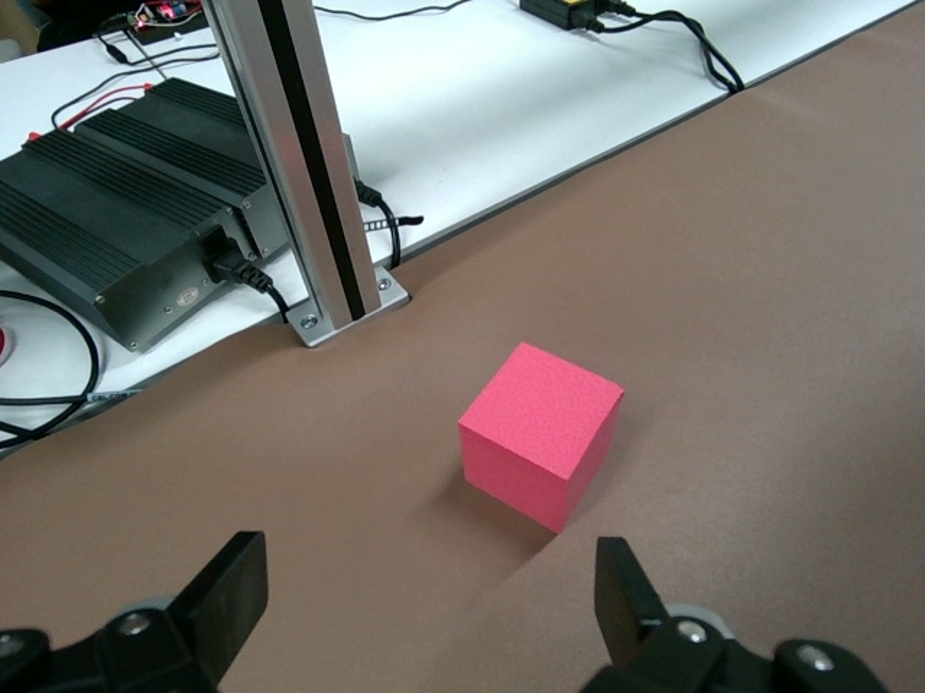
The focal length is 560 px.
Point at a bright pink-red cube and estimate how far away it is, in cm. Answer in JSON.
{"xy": [542, 430], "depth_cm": 26.5}
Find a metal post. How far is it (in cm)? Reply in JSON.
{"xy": [297, 159], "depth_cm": 28.9}
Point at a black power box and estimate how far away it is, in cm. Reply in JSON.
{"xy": [123, 231], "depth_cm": 40.4}
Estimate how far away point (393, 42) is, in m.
0.728
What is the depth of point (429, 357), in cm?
37.5
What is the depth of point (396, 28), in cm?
75.6
